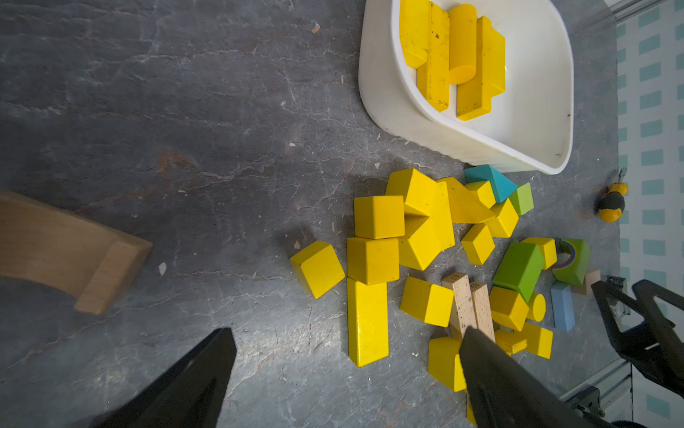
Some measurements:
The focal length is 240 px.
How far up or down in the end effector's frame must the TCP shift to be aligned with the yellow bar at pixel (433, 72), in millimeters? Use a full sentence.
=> In the gripper's frame, the vertical correction needed to align with the yellow bar at pixel (433, 72) is 94 millimeters up.
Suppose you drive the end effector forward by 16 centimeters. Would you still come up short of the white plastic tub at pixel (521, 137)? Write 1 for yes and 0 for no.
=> 1
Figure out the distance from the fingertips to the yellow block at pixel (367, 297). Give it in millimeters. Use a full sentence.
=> The Euclidean distance from the gripper fingertips to the yellow block at pixel (367, 297) is 92 millimeters.
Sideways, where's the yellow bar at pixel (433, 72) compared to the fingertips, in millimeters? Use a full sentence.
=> To be in line with the yellow bar at pixel (433, 72), the fingertips should slide 83 millimeters right.
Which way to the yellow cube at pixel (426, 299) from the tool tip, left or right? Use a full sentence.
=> Relative to my fingers, the yellow cube at pixel (426, 299) is on my right.
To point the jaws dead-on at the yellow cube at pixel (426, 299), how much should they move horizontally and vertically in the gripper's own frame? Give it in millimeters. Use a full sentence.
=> The sideways and vertical offset from the gripper's axis to the yellow cube at pixel (426, 299) is 68 millimeters right and 65 millimeters down.
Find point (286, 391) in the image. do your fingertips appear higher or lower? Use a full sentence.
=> The fingertips are higher in the image.
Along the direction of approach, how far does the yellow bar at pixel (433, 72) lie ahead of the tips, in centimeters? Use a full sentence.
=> The approach-axis offset between the TCP and the yellow bar at pixel (433, 72) is 18.9 centimeters.
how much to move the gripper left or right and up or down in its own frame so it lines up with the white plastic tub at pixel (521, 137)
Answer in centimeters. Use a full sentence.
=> The alignment correction needed for the white plastic tub at pixel (521, 137) in the end effector's frame is 21.5 centimeters right and 2.9 centimeters up.
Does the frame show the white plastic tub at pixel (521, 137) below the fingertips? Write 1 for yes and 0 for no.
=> 0.
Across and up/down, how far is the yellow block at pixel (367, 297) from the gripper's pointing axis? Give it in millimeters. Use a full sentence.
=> To line the gripper up with the yellow block at pixel (367, 297) in its own frame, it should move 17 millimeters right and 53 millimeters down.
